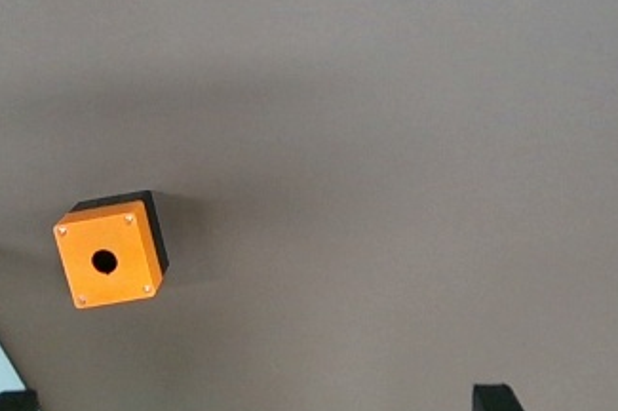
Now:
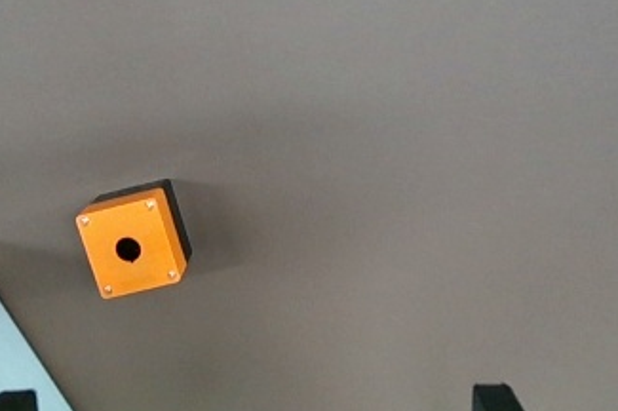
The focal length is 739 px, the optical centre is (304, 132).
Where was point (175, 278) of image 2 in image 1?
[150, 292]
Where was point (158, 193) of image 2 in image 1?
[138, 206]
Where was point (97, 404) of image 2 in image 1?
[66, 407]
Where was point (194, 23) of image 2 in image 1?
[185, 37]
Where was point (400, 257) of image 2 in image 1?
[376, 281]
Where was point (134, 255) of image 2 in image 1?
[110, 267]
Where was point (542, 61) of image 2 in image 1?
[530, 97]
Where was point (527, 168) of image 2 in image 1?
[507, 201]
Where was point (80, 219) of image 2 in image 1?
[58, 229]
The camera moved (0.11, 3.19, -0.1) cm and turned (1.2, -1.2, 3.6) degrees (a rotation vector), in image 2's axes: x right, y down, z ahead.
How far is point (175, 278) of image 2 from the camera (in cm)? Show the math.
In image 1: (150, 292)
Lens distortion: small
Without the rotation = (150, 292) rotated by (-1.2, 1.2, -3.6) degrees = (176, 316)
Disparity in y = 316 − 278 = 38 px
Pixels from centre = 316 − 132 = 184 px
Depth = (focal length × move down − pixels from centre × move ahead) ÷ disparity = (739 × 3.19 − 184 × (-0.1)) ÷ 38 = (2357.41 − (-18.4)) ÷ 38 = 2375.81 ÷ 38 = 62.5 cm
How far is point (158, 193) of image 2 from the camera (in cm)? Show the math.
In image 1: (138, 206)
Lens distortion: small
Without the rotation = (138, 206) rotated by (-1.2, 1.2, -3.6) degrees = (159, 231)
Disparity in y = 231 − 193 = 38 px
Pixels from centre = 231 − 132 = 99 px
Depth = (focal length × move down − pixels from centre × move ahead) ÷ disparity = (739 × 3.19 − 99 × (-0.1)) ÷ 38 = (2357.41 − (-9.9)) ÷ 38 = 2367.31 ÷ 38 = 62.3 cm
